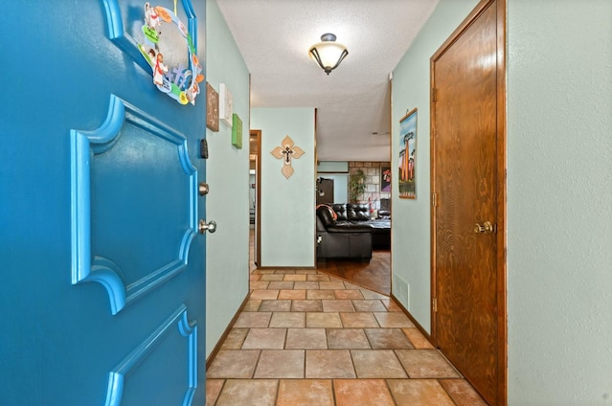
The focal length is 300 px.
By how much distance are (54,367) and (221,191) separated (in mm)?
1646

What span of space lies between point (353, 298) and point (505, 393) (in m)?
1.79

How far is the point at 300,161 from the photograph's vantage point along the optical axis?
4333 millimetres

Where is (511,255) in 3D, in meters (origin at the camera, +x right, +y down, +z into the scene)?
(0.89, 0.23, 1.29)

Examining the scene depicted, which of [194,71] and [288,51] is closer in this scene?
[194,71]

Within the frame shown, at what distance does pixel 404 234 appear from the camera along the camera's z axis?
2619 mm

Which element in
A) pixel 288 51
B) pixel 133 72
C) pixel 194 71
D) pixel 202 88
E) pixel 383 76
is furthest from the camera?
pixel 383 76

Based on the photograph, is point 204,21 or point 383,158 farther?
point 383,158

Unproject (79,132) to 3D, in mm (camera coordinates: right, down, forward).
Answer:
(-385, -119, 507)

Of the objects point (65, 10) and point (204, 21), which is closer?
point (65, 10)

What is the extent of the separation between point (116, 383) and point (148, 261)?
259mm

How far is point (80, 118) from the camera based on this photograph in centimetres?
52

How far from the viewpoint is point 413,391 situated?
62.6 inches

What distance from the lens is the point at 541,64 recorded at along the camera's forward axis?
1107mm

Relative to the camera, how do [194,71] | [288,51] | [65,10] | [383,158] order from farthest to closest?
1. [383,158]
2. [288,51]
3. [194,71]
4. [65,10]

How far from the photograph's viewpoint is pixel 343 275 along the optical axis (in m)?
4.01

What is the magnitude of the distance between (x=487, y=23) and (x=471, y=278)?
1.29m

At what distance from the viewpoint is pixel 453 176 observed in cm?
179

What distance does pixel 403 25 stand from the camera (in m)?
2.21

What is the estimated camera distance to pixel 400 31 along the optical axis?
2282 mm

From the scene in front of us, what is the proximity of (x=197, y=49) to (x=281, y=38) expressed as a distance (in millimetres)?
1580

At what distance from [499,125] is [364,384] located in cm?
149

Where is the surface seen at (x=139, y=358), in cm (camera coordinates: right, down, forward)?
(-39, 36, 70)
